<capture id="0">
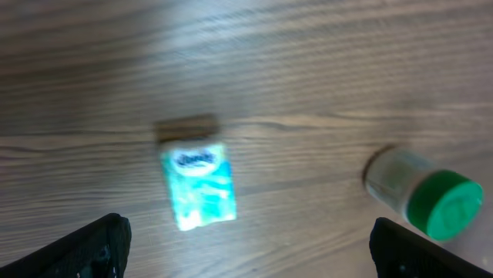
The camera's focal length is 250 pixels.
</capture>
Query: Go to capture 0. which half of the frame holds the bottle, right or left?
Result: right
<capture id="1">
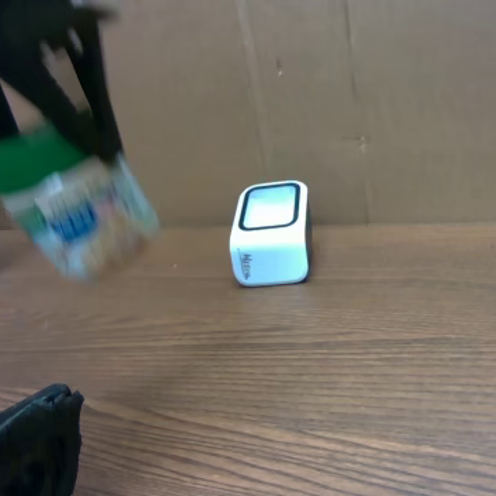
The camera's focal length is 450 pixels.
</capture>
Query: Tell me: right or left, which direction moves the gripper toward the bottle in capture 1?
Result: left
